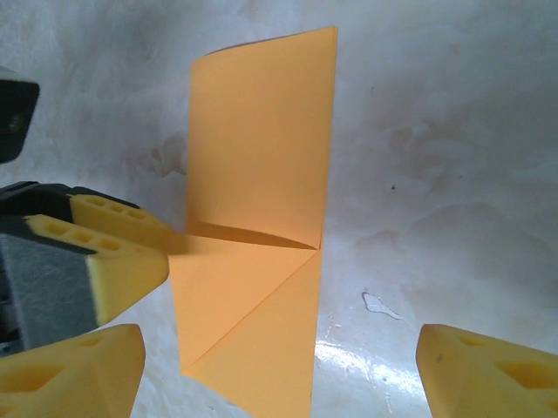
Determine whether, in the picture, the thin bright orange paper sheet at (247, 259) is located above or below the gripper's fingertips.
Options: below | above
above
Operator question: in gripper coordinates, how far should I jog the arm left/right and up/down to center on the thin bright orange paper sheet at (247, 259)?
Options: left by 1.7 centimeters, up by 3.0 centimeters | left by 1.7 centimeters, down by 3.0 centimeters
left by 1.7 centimeters, down by 3.0 centimeters
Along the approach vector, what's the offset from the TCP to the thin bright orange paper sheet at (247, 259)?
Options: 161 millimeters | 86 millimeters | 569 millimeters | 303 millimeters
86 millimeters
